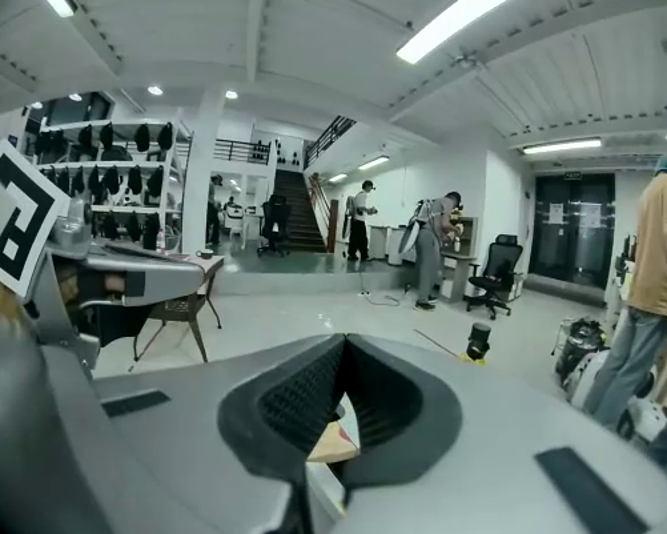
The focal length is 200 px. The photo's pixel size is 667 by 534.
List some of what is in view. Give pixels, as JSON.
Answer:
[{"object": "wooden handle", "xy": [328, 442]}]

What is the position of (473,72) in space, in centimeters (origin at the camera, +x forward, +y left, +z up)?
(108.1, -128.7, 177.6)

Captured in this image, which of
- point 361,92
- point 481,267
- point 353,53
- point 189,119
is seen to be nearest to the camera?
point 353,53

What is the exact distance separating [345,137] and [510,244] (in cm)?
352.4

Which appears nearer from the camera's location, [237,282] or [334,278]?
[237,282]

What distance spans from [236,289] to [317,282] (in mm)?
1055

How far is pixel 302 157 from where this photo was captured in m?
5.15

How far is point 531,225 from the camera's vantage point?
3.07m

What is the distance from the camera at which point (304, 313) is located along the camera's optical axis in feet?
7.15

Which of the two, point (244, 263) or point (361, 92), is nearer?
point (361, 92)

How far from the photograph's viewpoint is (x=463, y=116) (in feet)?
6.74

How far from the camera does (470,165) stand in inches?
92.96

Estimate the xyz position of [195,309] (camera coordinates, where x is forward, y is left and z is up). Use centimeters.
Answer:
(111.6, 84.5, -27.7)

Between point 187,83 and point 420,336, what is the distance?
3825 mm

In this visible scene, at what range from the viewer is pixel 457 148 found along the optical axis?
2.52 m

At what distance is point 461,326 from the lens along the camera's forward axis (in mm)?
1941

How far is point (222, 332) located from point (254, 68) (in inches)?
106.26

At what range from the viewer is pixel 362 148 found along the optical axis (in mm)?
3941
